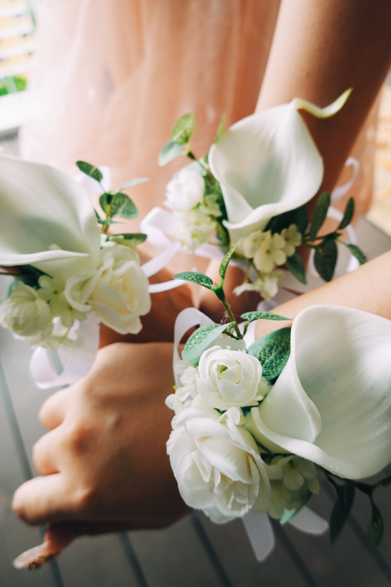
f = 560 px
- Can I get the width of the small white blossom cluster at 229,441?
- 5.4 centimeters
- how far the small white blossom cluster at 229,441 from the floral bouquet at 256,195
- 15.4 centimeters
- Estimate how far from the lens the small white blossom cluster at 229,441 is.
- 23.0 centimeters
